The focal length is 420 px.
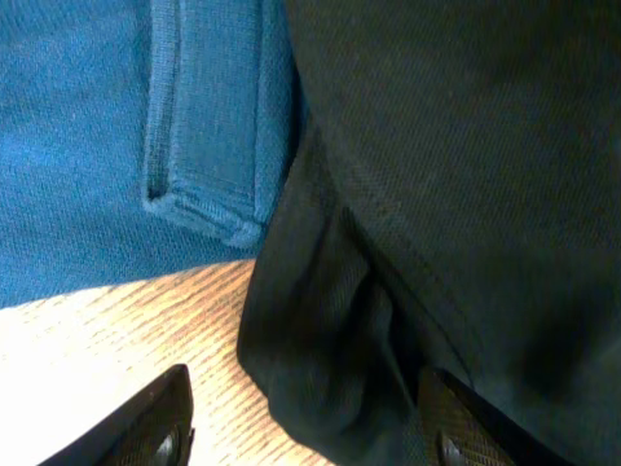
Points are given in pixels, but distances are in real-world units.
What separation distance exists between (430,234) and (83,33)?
9.9 centimetres

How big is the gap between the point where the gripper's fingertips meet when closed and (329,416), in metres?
0.015

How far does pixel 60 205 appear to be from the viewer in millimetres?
104

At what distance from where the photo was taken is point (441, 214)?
0.340 feet

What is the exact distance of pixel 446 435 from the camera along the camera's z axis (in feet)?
0.261

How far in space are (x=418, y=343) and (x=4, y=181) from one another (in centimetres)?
11.1

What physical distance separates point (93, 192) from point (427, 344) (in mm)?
93

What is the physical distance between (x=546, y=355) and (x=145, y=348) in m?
0.108

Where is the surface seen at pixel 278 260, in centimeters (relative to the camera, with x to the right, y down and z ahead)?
(-0.8, 0.7, 10.6)

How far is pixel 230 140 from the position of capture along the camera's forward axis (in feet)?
0.326

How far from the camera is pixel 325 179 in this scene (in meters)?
0.105

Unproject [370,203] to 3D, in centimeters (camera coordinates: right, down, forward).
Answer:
(1.5, -0.7, 10.3)

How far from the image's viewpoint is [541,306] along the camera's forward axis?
0.110 m

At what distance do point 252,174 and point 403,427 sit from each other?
76 millimetres

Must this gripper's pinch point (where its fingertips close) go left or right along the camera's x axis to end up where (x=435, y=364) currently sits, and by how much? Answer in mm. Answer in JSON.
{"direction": "right", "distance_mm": 32}

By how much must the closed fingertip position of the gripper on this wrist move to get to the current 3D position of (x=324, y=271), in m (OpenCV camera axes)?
(0.002, -0.025, 0.011)

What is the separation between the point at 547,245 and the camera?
10.7 cm

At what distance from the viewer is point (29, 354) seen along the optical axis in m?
0.111

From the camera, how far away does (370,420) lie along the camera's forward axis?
0.107 metres

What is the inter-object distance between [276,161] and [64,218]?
0.179ft

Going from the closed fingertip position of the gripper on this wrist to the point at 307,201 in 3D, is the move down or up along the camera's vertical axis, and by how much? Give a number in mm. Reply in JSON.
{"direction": "up", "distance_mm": 42}

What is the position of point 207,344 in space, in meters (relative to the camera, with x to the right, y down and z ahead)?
(-0.028, 0.031, 0.116)
